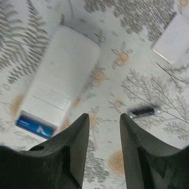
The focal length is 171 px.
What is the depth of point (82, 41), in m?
0.176
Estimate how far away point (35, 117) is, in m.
0.196
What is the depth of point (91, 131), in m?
0.224
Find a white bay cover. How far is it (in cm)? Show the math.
Pixel: (175, 38)
Edge pixels: (165, 31), (187, 48)
Size in pixels = sqrt((187 - 165)**2 + (48 - 31)**2) = 28 px
True size ~ 3.4 cm
Distance = focal length * true size / size in pixels = 171 * 3.4 / 28 = 20.8 cm
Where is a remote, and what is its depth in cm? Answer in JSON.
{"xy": [63, 75], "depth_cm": 18.3}
